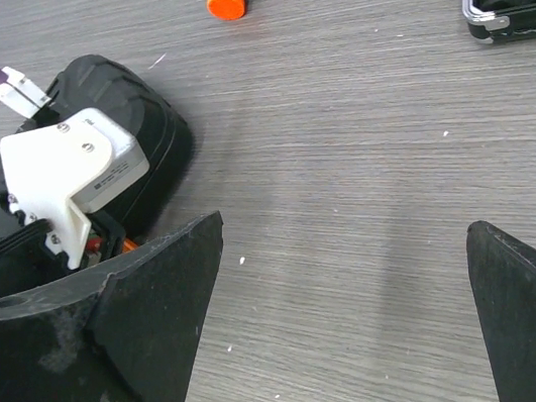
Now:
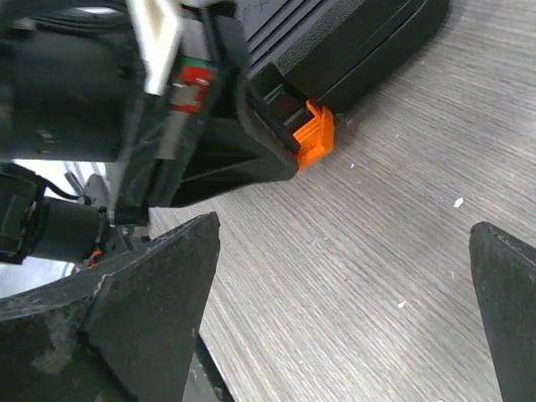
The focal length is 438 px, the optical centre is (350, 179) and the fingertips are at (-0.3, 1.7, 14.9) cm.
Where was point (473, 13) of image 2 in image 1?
[210, 137]
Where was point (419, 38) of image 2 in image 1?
[178, 164]
